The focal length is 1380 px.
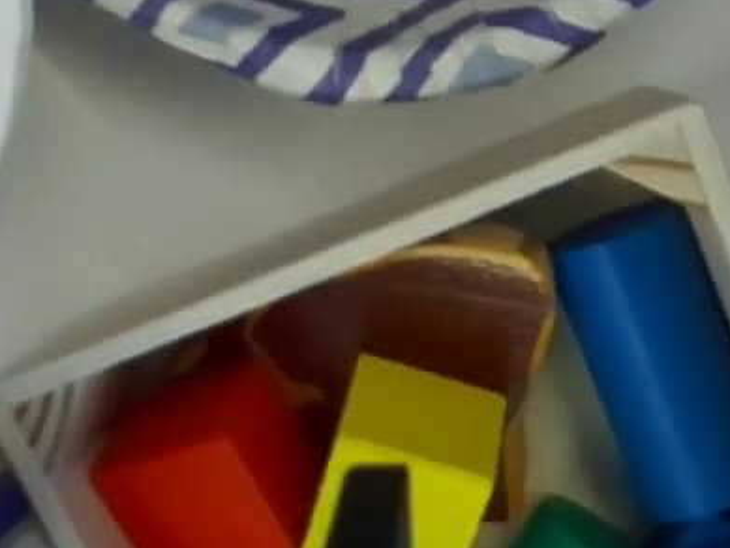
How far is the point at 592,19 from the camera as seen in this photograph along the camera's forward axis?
0.815ft

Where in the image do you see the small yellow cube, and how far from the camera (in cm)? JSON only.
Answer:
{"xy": [423, 421], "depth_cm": 25.6}

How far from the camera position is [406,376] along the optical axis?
26.6cm

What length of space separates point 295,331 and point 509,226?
5.2 centimetres

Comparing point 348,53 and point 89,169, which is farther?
point 89,169

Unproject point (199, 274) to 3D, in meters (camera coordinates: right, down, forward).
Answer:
(-0.035, 0.001, 0.301)

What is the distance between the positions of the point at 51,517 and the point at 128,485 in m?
0.018

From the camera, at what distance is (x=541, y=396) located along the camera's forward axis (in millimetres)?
298

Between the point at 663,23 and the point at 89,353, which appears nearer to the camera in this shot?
the point at 89,353

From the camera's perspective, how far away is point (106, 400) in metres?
0.267

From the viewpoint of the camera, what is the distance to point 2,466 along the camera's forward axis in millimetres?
258

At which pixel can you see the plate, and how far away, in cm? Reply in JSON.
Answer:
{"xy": [436, 21], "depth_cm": 26.0}

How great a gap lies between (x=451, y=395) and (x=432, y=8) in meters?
0.074

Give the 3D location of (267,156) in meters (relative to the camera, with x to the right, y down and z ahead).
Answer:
(-0.020, -0.024, 0.296)

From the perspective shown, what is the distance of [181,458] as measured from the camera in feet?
0.829

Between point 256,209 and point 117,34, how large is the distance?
0.045 metres

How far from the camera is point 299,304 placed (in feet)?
0.898

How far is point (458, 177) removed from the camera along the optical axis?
0.843 ft
